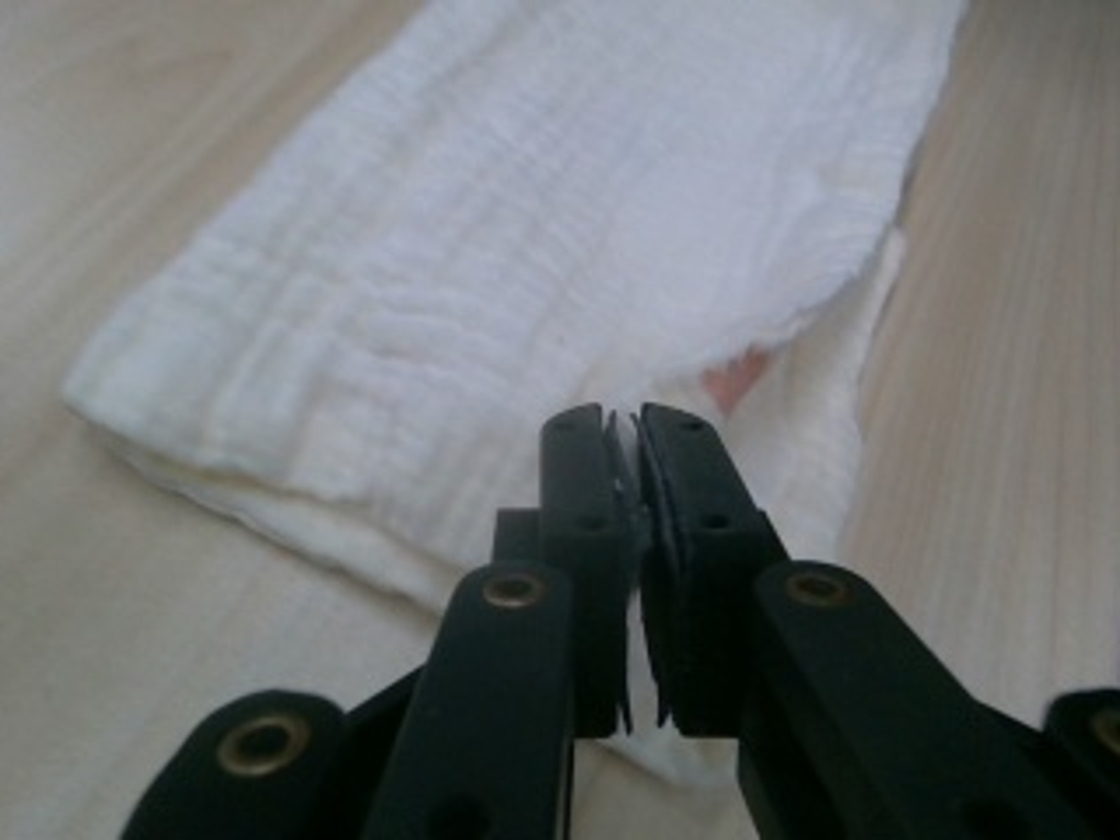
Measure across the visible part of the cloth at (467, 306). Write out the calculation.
Physical size ≈ 17.0 cm
Opposite edges: (120, 306), (880, 306)
Size in pixels = 880 - 120 = 760 px
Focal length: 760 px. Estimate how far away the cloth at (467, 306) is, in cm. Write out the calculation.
Depth = focal length · physical size / size in pixels = 760 · 17.0 / 760 = 17.0 cm
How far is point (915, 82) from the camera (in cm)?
23.4
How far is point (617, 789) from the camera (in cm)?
12.3
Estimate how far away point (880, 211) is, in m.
0.20
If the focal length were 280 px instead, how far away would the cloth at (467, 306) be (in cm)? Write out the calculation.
Depth = focal length · physical size / size in pixels = 280 · 17.0 / 760 = 6.3 cm
